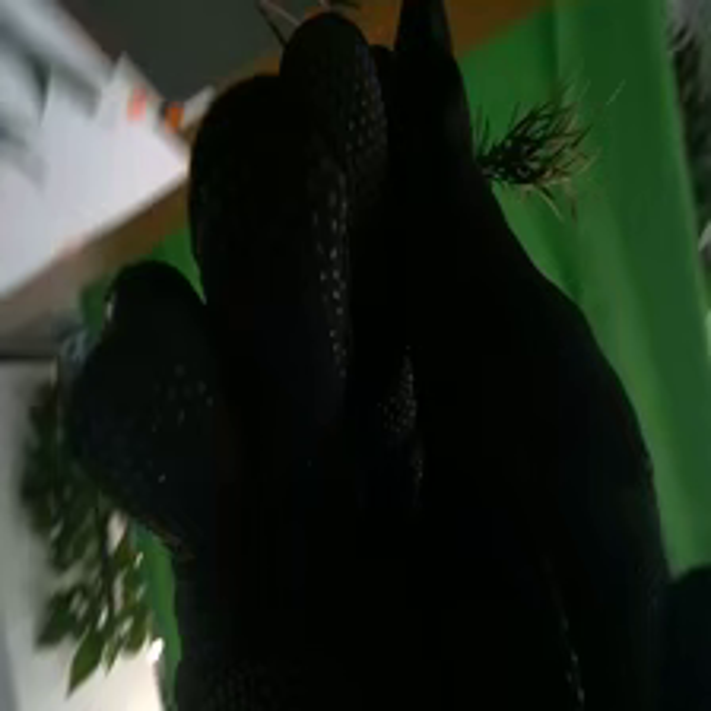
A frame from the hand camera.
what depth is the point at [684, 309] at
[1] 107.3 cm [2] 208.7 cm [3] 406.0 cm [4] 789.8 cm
[1]
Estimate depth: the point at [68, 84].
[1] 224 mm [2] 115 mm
[1]
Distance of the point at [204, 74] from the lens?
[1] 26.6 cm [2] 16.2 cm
[1]
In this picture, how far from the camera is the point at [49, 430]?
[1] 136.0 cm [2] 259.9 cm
[2]
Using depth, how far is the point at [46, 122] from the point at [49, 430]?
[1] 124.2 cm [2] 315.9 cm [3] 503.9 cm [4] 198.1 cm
[2]
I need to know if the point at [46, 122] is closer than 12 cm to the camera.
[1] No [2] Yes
[1]
